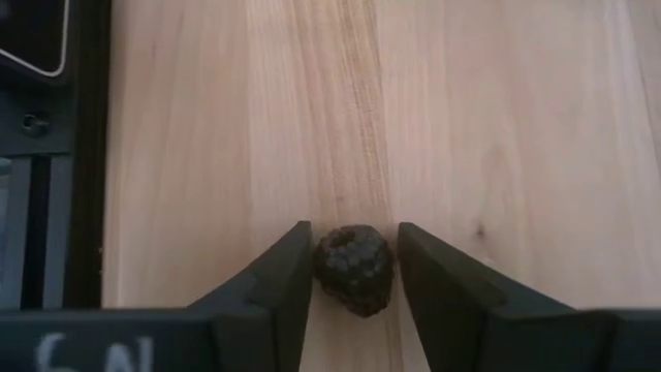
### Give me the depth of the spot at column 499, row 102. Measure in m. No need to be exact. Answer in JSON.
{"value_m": 0.11}

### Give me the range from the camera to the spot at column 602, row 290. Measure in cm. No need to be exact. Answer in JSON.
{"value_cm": 10}

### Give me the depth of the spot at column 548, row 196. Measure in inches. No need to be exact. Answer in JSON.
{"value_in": 4}

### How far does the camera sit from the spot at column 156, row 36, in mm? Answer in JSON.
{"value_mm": 111}

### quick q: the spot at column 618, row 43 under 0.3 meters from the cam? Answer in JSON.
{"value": true}

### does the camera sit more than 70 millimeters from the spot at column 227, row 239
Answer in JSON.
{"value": true}

